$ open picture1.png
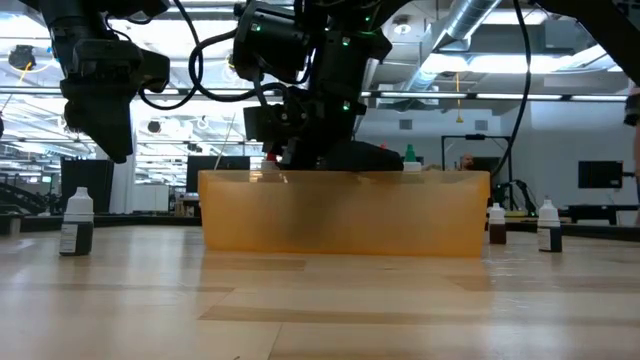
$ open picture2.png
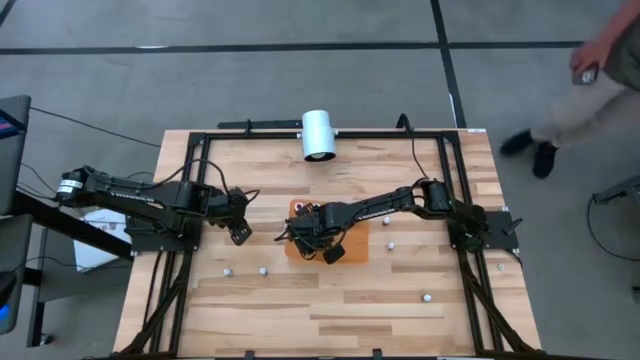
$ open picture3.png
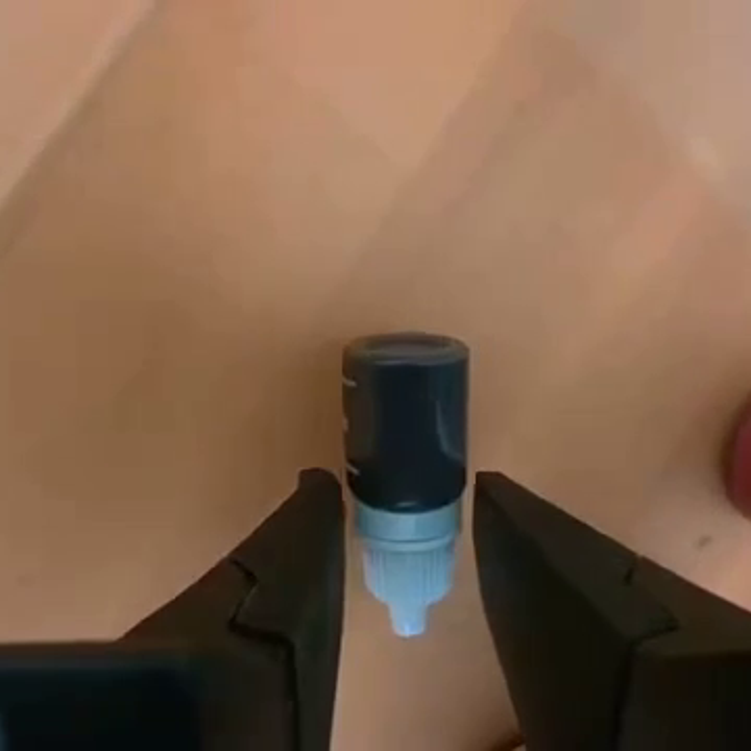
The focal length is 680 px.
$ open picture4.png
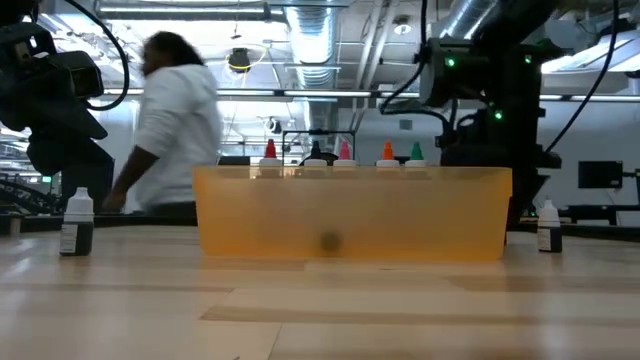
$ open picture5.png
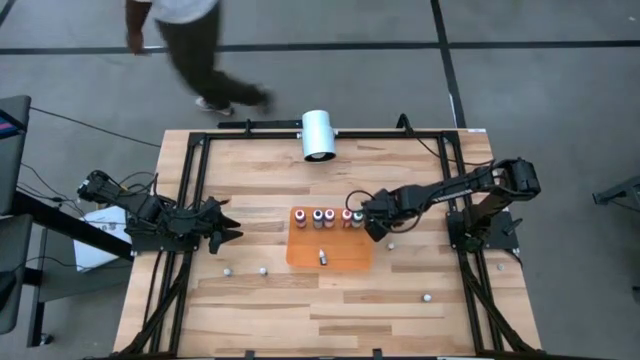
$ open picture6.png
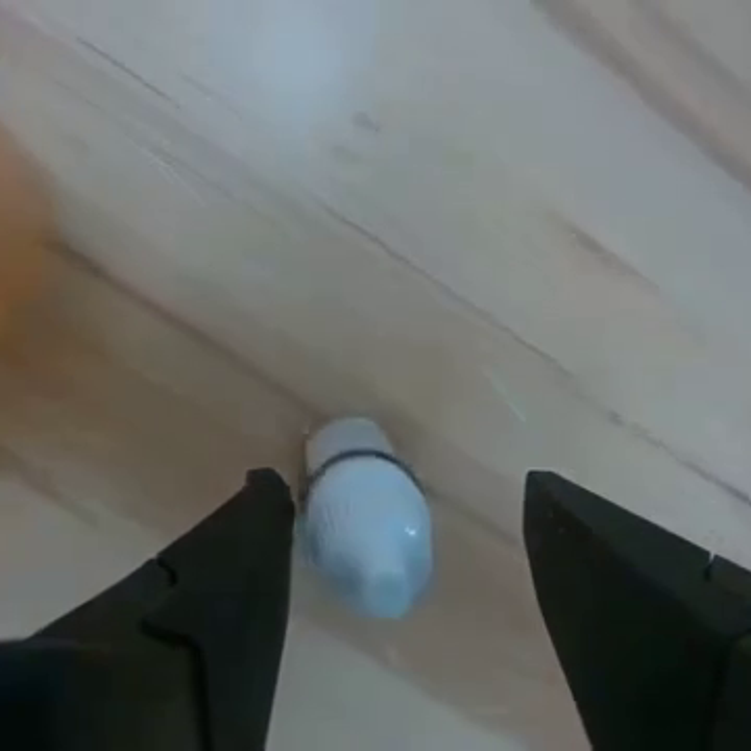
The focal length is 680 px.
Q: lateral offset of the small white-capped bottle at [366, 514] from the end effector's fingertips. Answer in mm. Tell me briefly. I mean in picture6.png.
About 8 millimetres left, I think.
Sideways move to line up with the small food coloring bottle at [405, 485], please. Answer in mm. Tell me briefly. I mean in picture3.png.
About 2 millimetres left, I think.
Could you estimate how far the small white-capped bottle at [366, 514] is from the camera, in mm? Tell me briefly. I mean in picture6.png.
93 millimetres or so.
